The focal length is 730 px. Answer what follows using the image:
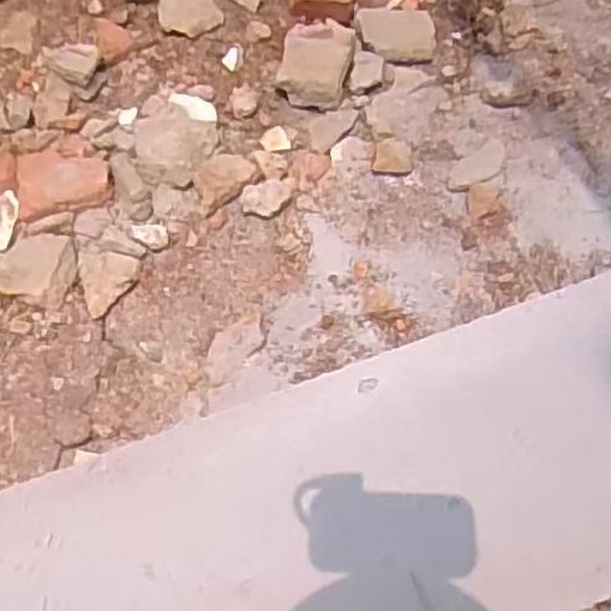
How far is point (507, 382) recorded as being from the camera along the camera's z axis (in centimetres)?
50.7

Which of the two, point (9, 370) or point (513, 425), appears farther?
point (9, 370)

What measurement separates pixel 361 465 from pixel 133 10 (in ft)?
2.188

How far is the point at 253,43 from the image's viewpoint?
88.3 cm

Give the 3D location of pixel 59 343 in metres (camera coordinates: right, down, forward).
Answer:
(-0.253, 0.040, 0.754)

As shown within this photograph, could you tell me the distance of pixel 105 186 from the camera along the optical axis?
801 millimetres

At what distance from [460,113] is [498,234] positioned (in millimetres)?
163

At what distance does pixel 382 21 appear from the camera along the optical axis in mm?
882

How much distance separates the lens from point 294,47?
0.867 meters

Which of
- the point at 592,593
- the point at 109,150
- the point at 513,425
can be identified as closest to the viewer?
the point at 592,593

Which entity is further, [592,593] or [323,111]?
[323,111]

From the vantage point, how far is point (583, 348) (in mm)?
509

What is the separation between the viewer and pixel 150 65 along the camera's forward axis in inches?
34.18

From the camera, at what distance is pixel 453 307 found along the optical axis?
74.2cm

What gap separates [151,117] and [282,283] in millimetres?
254

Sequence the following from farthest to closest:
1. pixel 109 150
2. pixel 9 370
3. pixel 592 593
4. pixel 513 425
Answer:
pixel 109 150 > pixel 9 370 > pixel 513 425 > pixel 592 593

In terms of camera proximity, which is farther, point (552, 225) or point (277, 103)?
point (277, 103)

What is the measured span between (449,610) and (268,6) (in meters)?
0.735

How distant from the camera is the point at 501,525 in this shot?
1.540ft

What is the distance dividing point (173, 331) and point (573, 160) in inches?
18.09

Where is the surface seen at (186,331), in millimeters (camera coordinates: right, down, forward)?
(-121, 27, 748)

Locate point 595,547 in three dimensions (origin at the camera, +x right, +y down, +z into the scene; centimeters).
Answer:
(18.0, 15.0, 45.5)

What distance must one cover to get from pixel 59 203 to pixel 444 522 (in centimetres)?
54.0
